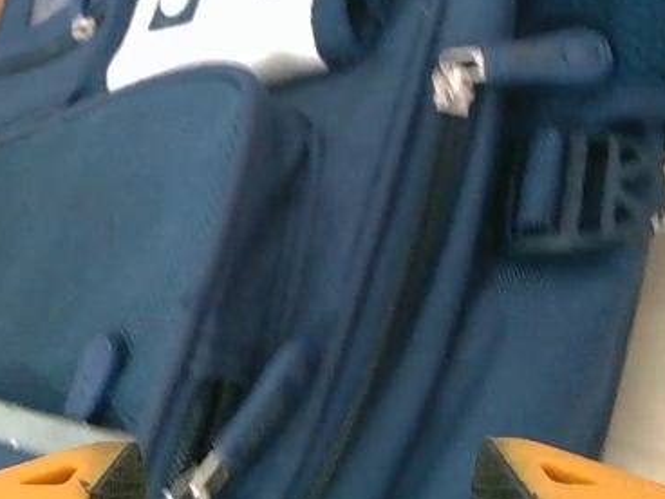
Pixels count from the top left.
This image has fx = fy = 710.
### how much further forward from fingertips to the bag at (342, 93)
12.2 cm

